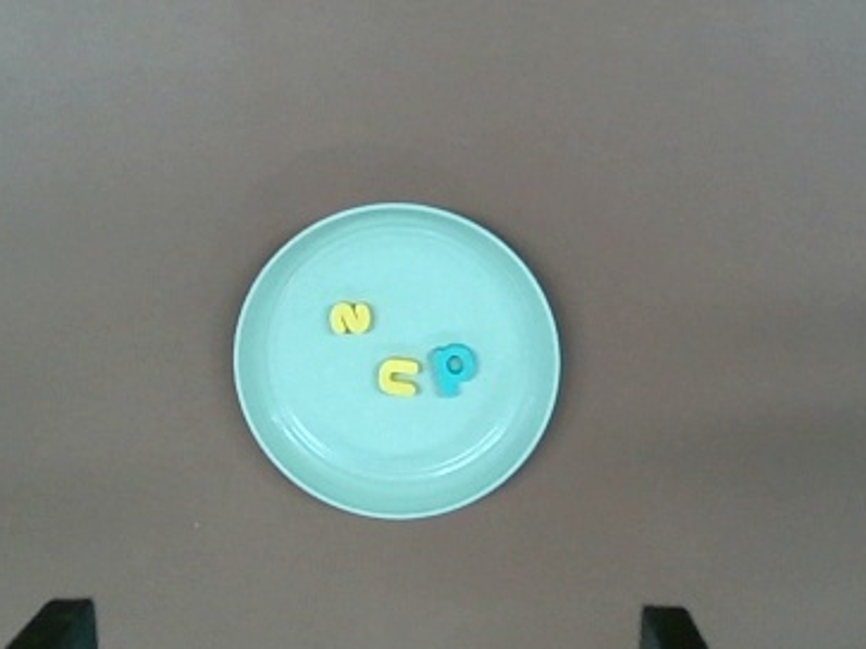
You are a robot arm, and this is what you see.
the blue plate @ [397, 340] real width - 20 centimeters
the blue plate @ [397, 340] camera depth - 58 centimeters
